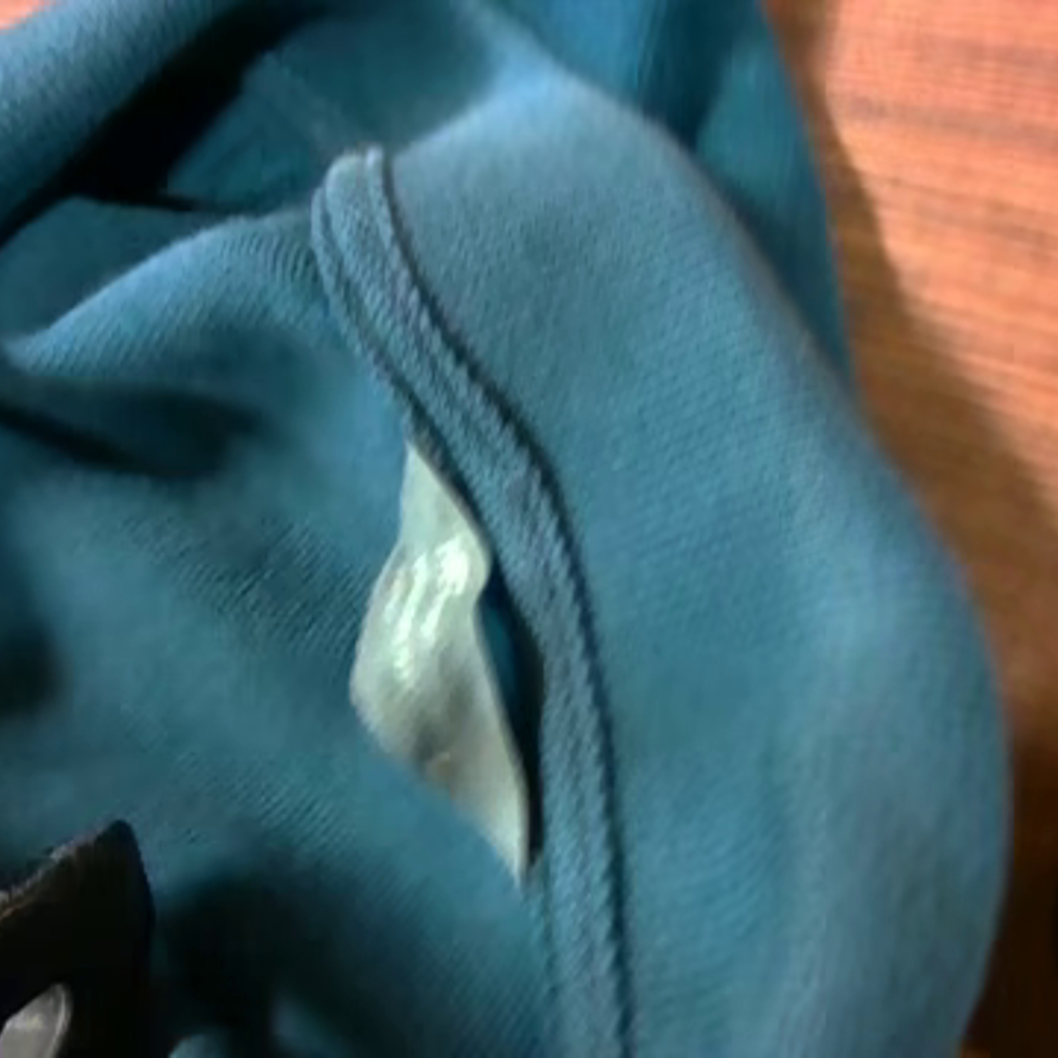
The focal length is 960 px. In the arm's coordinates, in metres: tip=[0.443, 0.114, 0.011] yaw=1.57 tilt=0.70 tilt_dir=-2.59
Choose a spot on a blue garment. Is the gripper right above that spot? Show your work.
Blue garment: pixel (13, 495)
Spot straight below the gripper: (634, 873)
Error right in the image ≈ -0.096 m
Error up in the image ≈ 0.045 m
Image right, in the arm's axes = (cos(yaw), sin(yaw)) = (cos(1.57), sin(1.57)) = (0.001, 1.000)
Image up, in the arm's axes = (-sin(yaw), cos(yaw)) = (-1.000, 0.001)
Move = error right · image right + error up · image up = -0.096 · (0.001, 1.000) + 0.045 · (-1.000, 0.001) = (-0.045, -0.096) m
Target = tip + move = (0.443, 0.114) + (-0.045, -0.096) = (0.398, 0.018) m
Length of the move = √((-0.045)² + (-0.096)²) = 0.106 m
Lined up (within 0.02 m)? 0.106 ≥ 0.02, so no
